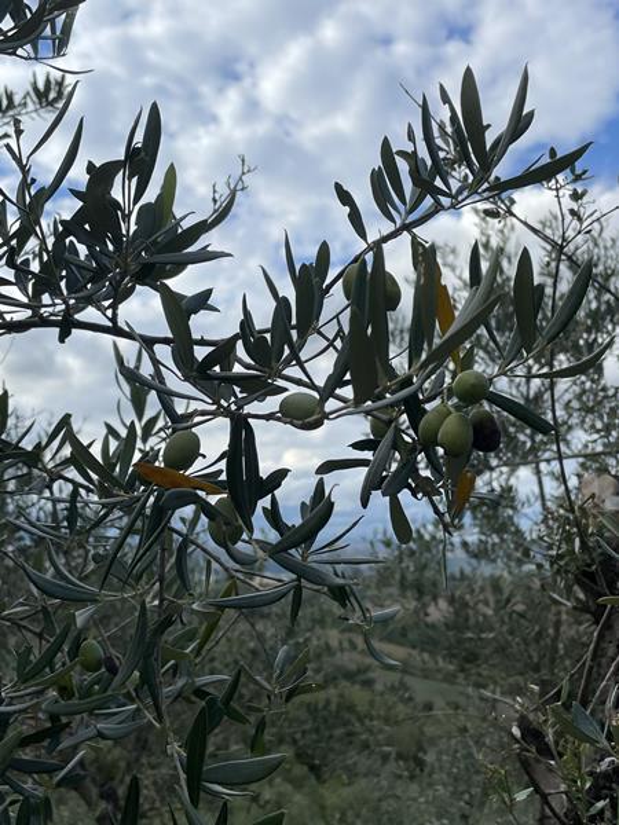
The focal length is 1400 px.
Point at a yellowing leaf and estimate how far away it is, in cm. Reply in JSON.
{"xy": [446, 315], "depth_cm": 69.2}
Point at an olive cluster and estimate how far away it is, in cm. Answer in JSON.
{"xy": [461, 421], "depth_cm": 65.5}
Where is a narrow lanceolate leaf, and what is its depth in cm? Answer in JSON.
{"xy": [378, 311], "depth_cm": 62.6}
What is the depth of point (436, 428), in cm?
66.6
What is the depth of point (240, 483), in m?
0.697
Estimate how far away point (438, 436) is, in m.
0.660
